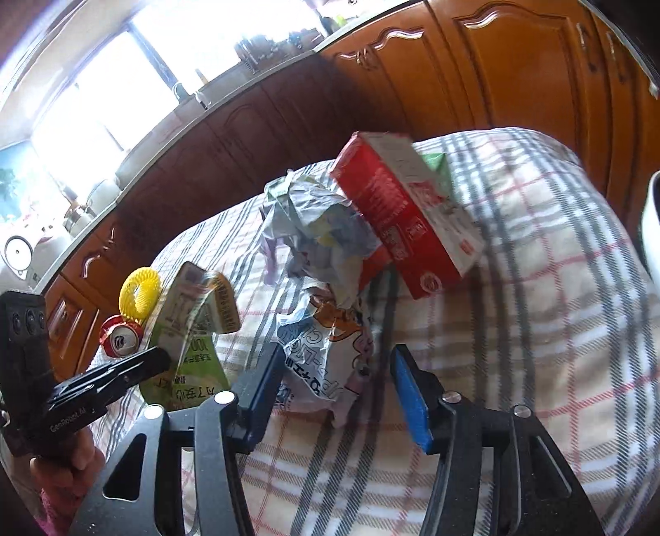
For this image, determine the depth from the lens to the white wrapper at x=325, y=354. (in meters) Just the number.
0.111
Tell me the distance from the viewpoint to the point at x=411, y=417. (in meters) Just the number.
0.079
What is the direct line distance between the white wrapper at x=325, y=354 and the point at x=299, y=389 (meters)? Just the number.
0.022
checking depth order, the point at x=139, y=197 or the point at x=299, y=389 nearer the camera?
point at x=299, y=389
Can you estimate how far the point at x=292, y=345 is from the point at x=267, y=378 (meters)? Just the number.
0.032
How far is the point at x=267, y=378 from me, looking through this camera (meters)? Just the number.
0.090
